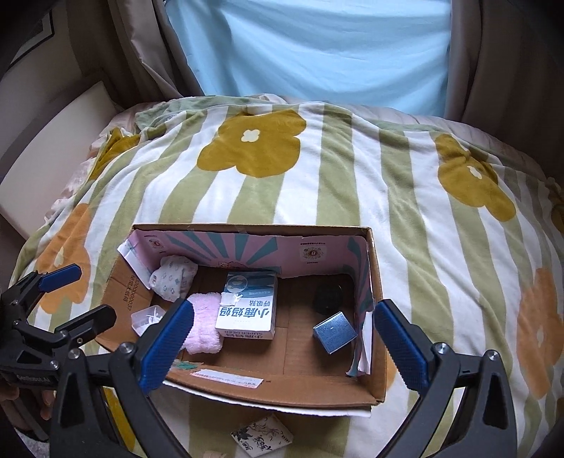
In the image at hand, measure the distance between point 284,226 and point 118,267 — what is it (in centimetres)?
22.7

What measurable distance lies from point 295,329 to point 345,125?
1.541 feet

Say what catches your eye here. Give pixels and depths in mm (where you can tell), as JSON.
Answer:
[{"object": "small patterned card", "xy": [263, 437]}, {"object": "small blue box", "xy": [333, 333], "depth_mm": 207}, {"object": "black jar", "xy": [328, 297], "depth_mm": 255}, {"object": "clear dental floss case", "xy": [146, 318]}, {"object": "open cardboard box", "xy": [282, 387], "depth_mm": 157}, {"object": "pink rolled towel", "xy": [204, 327], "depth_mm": 231}]

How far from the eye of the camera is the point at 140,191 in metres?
0.37

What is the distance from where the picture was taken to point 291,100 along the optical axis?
1.877ft

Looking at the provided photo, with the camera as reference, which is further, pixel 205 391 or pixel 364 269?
pixel 364 269

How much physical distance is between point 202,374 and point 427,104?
1.04m

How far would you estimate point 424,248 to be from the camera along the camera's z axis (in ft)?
0.98

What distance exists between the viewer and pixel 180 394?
0.22m

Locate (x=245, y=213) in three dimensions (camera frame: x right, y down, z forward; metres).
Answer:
(-0.058, -0.043, 0.335)

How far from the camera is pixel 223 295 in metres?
0.25

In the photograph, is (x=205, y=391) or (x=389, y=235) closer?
(x=205, y=391)

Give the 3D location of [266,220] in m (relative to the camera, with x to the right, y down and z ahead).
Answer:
(-0.023, -0.031, 0.325)

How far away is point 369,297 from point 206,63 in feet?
3.40

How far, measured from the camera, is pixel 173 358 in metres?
0.08

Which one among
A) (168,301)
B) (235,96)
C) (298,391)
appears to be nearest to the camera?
(298,391)

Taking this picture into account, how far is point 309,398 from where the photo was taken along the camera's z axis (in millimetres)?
131

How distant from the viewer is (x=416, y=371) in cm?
5.9
